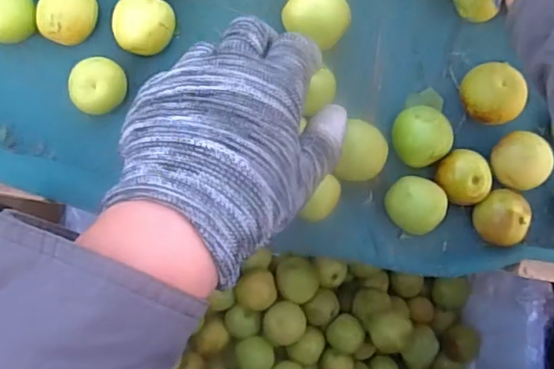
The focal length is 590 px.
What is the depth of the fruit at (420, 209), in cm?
38.3
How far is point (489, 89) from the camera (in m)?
0.374
